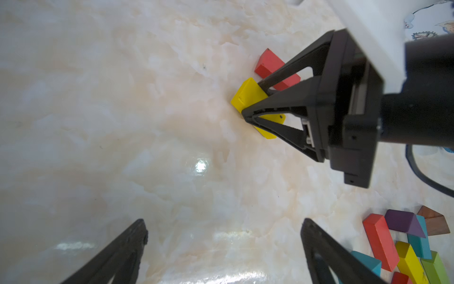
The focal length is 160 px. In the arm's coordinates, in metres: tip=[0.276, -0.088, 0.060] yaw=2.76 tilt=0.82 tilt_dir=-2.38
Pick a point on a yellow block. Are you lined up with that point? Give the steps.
Yellow block: at (249, 95)
Spot straight below the gripper: (200, 213)
Gap right in the picture ≈ 0.041 m
Gap up in the picture ≈ 0.106 m
Picture right, in the arm's axes = (cos(yaw), sin(yaw)) = (cos(2.76), sin(2.76)) = (-0.928, 0.372)
Picture up, in the arm's axes = (-sin(yaw), cos(yaw)) = (-0.372, -0.928)
Move = gap right · picture right + gap up · picture up = 0.041 · (-0.928, 0.372) + 0.106 · (-0.372, -0.928) = (-0.077, -0.083) m
Target = tip + move = (0.276, -0.088) + (-0.077, -0.083) = (0.199, -0.171) m
Distance to move = √((-0.077)² + (-0.083)²) = 0.113 m
Lined up (within 0.02 m)? 0.113 ≥ 0.02, so no
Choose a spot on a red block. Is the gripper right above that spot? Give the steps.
Red block: at (380, 241)
Spot straight below the gripper: (200, 213)
Gap right in the picture ≈ 0.243 m
Gap up in the picture ≈ -0.045 m
Picture right, in the arm's axes = (cos(yaw), sin(yaw)) = (cos(2.76), sin(2.76)) = (-0.928, 0.372)
Picture up, in the arm's axes = (-sin(yaw), cos(yaw)) = (-0.372, -0.928)
Move = gap right · picture right + gap up · picture up = 0.243 · (-0.928, 0.372) + (-0.045) · (-0.372, -0.928) = (-0.209, 0.132) m
Target = tip + move = (0.276, -0.088) + (-0.209, 0.132) = (0.067, 0.044) m
Distance to move = √((-0.209)² + 0.132²) = 0.247 m
Lined up (within 0.02 m)? 0.247 ≥ 0.02, so no
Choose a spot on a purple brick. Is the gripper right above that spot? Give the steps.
Purple brick: at (402, 221)
Spot straight below the gripper: (200, 213)
Gap right in the picture ≈ 0.295 m
Gap up in the picture ≈ -0.025 m
Picture right, in the arm's axes = (cos(yaw), sin(yaw)) = (cos(2.76), sin(2.76)) = (-0.928, 0.372)
Picture up, in the arm's axes = (-sin(yaw), cos(yaw)) = (-0.372, -0.928)
Move = gap right · picture right + gap up · picture up = 0.295 · (-0.928, 0.372) + (-0.025) · (-0.372, -0.928) = (-0.264, 0.133) m
Target = tip + move = (0.276, -0.088) + (-0.264, 0.133) = (0.012, 0.045) m
Distance to move = √((-0.264)² + 0.133²) = 0.296 m
Lined up (within 0.02 m)? 0.296 ≥ 0.02, so no
